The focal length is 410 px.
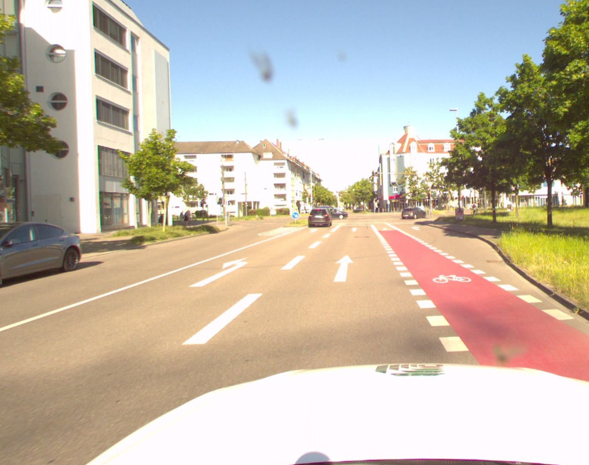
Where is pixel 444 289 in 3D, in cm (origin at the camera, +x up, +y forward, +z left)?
(-110, 757, -290)

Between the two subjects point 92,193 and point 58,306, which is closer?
point 58,306

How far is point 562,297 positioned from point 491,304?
111 centimetres

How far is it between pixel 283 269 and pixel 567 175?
15699 mm

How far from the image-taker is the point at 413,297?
7004 millimetres

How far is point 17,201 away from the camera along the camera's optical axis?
16.3 metres

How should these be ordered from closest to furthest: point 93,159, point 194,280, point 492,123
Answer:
point 194,280
point 492,123
point 93,159

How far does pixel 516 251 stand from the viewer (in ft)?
32.7

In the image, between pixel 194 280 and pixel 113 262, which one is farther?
pixel 113 262

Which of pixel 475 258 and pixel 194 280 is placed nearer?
pixel 194 280

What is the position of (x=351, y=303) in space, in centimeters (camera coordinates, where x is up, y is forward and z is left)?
(-118, 710, -102)

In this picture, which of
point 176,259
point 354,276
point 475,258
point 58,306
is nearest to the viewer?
point 58,306

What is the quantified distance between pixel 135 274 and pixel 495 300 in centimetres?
935

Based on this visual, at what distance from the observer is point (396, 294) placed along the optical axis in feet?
24.5

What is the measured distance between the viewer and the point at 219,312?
7.03m

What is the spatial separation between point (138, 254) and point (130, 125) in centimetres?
2494

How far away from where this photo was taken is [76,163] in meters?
35.6

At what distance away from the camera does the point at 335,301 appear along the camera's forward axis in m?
7.18

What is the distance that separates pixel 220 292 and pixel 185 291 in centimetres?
90

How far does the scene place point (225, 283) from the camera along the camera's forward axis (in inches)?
386

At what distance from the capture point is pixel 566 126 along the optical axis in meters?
12.9

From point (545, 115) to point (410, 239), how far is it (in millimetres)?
9003

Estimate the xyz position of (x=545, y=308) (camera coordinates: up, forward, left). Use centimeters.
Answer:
(-117, 555, -375)
